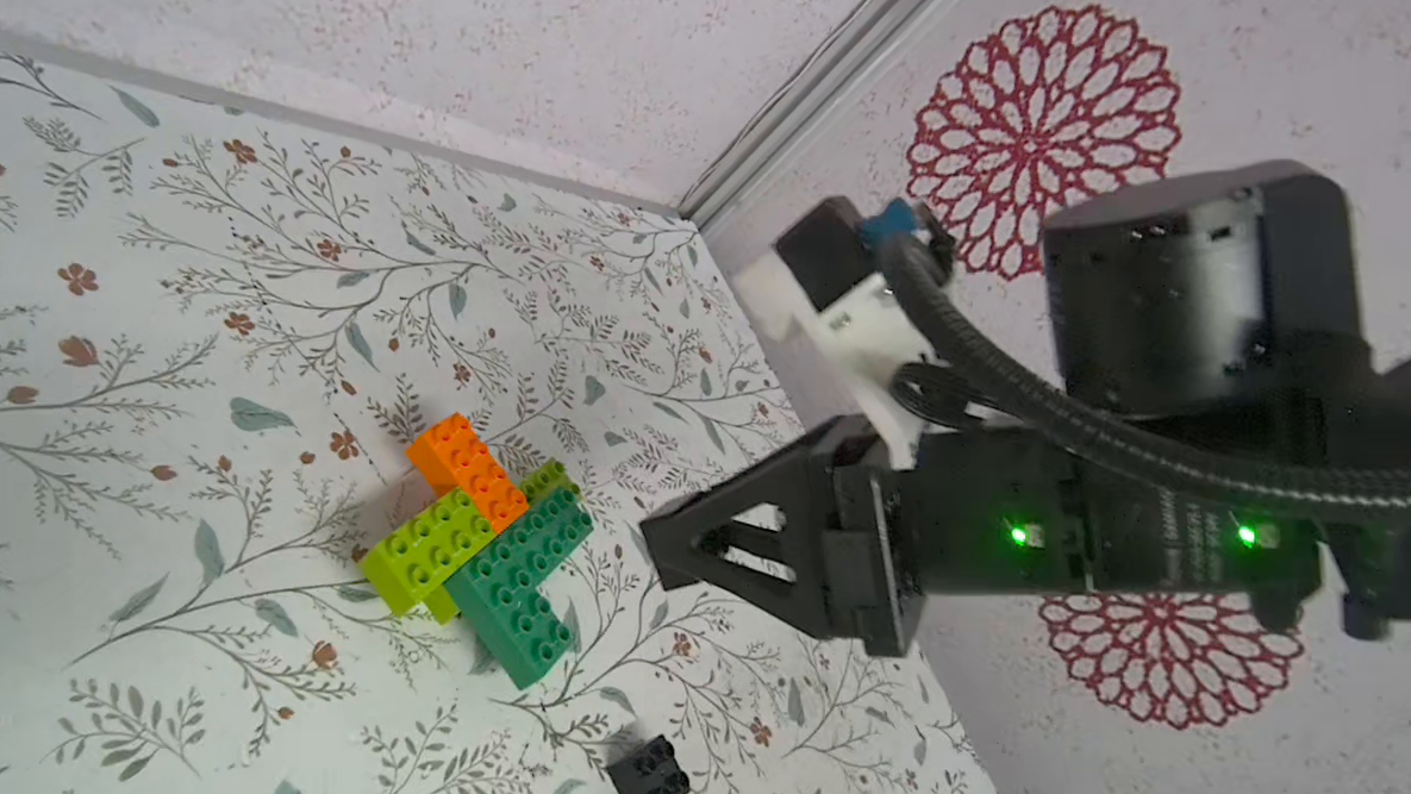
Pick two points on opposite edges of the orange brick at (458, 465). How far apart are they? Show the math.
Actual span ≈ 6.3 cm
Opposite edges: (430, 428), (506, 528)
Span in pixels = sqrt((506 - 430)^2 + (528 - 428)^2) = 126 px
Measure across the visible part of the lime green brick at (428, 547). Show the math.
Actual span ≈ 6.4 cm
Opposite edges: (377, 591), (476, 509)
Span in pixels = sqrt((476 - 377)^2 + (591 - 509)^2) = 129 px
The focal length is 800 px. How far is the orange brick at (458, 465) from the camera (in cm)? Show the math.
Distance from the camera = focal length * actual span / span in pixels = 800 * 6.3 / 126 = 40.0 cm
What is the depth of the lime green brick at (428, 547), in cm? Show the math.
Distance from the camera = focal length * actual span / span in pixels = 800 * 6.4 / 129 = 39.7 cm
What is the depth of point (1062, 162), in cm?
68.7
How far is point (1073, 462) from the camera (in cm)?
25.4
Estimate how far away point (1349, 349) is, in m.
0.209
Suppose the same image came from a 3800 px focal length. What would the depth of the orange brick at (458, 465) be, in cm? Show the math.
Distance from the camera = focal length * actual span / span in pixels = 3800 * 6.3 / 126 = 190.0 cm
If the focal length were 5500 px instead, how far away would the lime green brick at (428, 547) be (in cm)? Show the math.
Distance from the camera = focal length * actual span / span in pixels = 5500 * 6.4 / 129 = 272.9 cm
